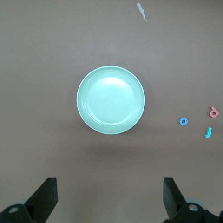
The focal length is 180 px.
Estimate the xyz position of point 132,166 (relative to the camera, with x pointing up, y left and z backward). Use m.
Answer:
(-0.176, -0.067, -0.571)

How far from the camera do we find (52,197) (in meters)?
0.14

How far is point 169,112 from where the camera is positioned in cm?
54.2

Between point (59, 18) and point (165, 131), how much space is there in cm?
45.3

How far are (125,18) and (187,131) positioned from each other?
0.39 meters

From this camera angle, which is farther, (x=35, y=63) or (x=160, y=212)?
(x=160, y=212)

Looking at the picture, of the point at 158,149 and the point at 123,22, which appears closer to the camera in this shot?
the point at 123,22

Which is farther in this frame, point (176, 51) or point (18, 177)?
point (18, 177)

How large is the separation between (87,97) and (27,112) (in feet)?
0.64

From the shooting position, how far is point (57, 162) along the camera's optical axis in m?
0.58

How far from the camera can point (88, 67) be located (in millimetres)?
535

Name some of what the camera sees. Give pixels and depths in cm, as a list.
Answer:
- green plate (111, 99): 54.0 cm

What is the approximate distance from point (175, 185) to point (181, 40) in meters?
0.49

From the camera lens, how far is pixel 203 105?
0.53 metres

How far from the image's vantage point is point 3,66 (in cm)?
54.7

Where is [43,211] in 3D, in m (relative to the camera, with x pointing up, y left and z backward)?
(-0.070, 0.047, -0.127)

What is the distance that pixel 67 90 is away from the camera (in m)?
0.55

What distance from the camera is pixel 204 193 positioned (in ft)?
1.88
